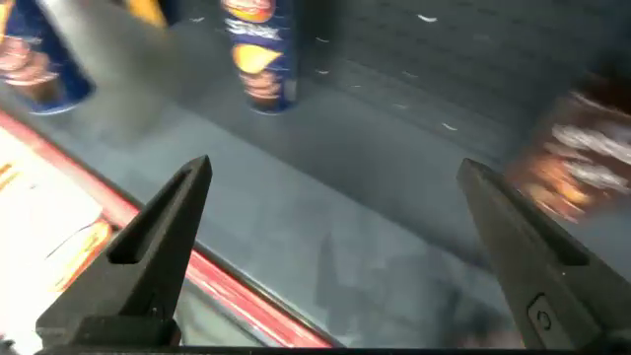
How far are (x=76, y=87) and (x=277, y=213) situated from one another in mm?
258

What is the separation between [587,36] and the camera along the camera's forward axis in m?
0.29

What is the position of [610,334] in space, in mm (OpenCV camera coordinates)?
(58, 30, 60)

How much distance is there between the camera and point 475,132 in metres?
0.41

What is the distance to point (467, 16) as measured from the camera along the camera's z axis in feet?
1.05

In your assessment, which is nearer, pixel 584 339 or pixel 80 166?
pixel 584 339

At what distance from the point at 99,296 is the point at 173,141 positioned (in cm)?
40.0

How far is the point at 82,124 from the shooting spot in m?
0.44

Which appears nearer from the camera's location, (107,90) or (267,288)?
(267,288)

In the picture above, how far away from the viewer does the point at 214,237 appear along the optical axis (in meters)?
0.37

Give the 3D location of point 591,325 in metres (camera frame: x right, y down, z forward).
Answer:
(0.056, 0.030, 0.063)

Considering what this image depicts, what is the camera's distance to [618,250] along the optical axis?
0.38 meters

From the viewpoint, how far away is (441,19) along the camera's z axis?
1.096 feet

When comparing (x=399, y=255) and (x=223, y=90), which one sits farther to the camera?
(x=223, y=90)

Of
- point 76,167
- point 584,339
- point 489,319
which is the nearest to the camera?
point 584,339

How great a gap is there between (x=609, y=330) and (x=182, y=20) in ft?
2.07

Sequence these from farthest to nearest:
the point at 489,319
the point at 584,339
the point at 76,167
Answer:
the point at 76,167 → the point at 489,319 → the point at 584,339

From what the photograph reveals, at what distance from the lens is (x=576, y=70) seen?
0.31 metres

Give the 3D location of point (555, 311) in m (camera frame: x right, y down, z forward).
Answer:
(0.056, 0.031, 0.073)

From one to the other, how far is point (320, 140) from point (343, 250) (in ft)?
0.52

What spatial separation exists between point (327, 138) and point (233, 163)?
0.13 m

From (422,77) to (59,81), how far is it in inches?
15.79

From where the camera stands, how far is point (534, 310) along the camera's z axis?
0.08 meters
